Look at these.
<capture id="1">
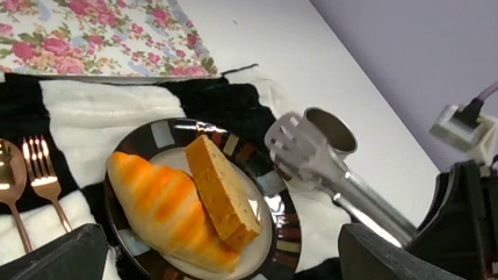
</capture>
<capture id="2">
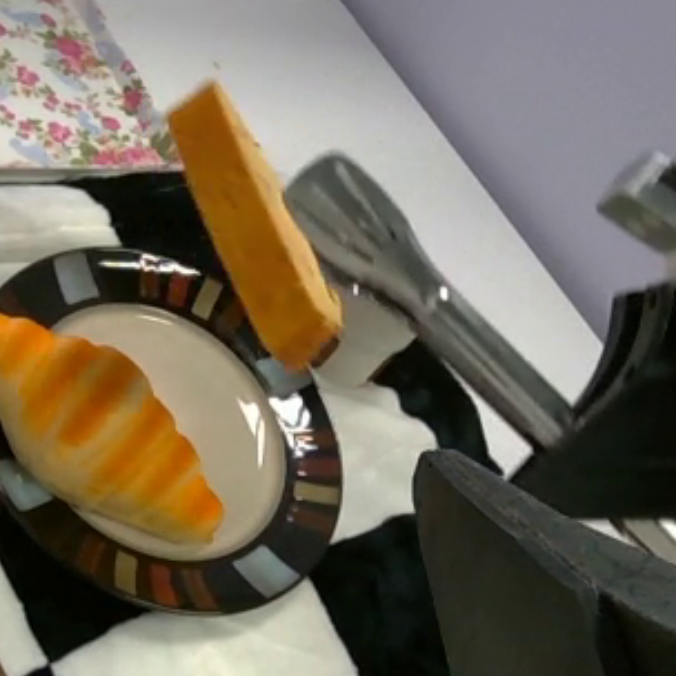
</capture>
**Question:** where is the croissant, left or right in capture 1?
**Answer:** left

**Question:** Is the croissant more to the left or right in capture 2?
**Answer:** left

